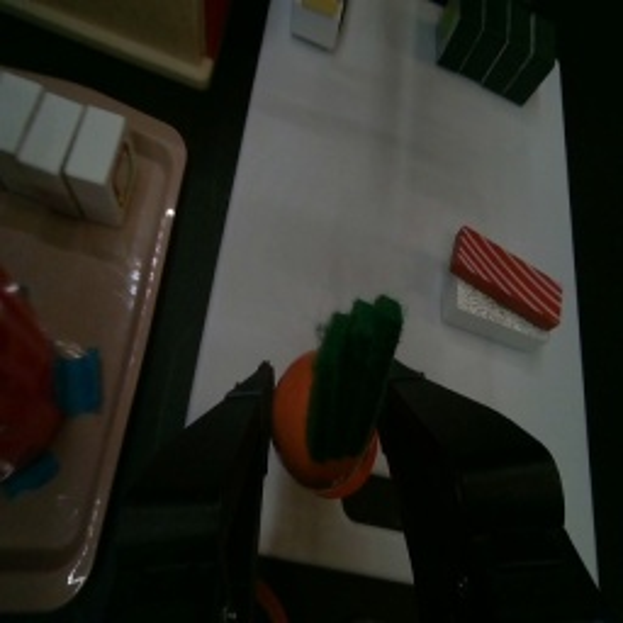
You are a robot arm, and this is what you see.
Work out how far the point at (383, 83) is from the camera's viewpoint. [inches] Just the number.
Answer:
11.9
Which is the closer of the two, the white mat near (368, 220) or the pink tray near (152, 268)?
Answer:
pink tray
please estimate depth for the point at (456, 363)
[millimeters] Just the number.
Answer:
262
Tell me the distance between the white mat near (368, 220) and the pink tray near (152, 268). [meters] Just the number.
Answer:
0.147
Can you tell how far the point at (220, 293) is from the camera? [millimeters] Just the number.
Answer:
240
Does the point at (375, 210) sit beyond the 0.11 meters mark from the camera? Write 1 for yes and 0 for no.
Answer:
1
